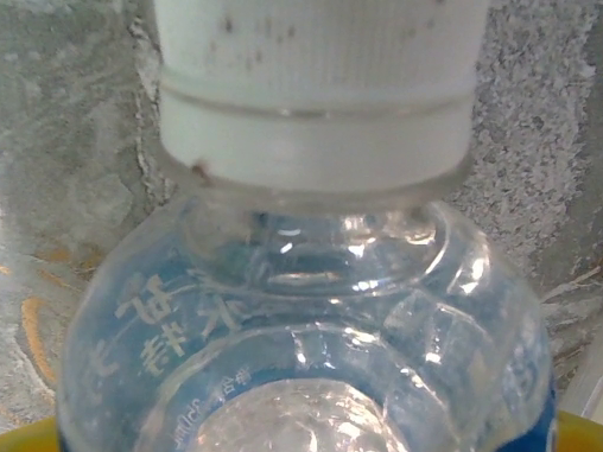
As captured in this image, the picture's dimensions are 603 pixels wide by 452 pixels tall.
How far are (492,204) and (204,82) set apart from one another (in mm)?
69

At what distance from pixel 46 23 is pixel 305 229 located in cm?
5.0

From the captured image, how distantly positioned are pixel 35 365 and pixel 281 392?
5.5 cm

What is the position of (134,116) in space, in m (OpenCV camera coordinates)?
(-0.026, -0.017, 0.073)

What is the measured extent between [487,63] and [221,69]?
1.98 inches

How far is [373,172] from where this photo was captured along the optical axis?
8.0cm

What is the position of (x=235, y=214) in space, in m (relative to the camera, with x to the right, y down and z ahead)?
(-0.012, -0.002, 0.081)

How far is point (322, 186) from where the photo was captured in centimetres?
7.8

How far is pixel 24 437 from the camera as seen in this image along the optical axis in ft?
0.223

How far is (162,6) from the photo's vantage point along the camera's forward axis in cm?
6.6

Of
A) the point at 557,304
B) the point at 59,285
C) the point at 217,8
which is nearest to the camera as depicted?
the point at 217,8

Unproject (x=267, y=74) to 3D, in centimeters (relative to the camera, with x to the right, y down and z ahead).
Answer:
(-0.5, -2.2, 6.7)

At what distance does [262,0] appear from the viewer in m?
0.062

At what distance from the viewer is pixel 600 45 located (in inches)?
3.60

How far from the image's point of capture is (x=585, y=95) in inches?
3.80

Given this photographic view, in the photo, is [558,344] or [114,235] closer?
[114,235]

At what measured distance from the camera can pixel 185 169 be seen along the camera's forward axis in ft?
0.253

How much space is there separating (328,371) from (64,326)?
0.053 metres

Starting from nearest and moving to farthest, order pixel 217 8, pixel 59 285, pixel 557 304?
pixel 217 8, pixel 59 285, pixel 557 304

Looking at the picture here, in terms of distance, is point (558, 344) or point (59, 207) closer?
point (59, 207)

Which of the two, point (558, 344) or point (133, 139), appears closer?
point (133, 139)

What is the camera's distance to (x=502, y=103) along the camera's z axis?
0.092 metres
